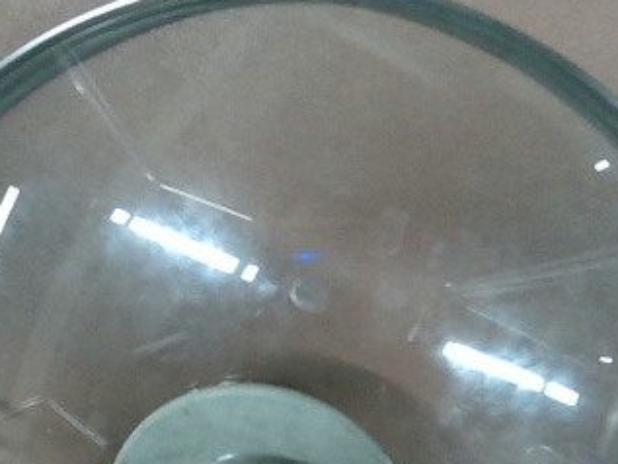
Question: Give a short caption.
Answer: Glass lid reflecting bright ceiling lights

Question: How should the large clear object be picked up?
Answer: Grip it gently by the round knob and avoid knocking the glass.

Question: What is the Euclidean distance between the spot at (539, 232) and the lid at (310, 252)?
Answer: Approximately 0.055m.

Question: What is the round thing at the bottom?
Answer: A grey-green knob

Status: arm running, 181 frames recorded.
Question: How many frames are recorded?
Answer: 181 frames have been recorded.

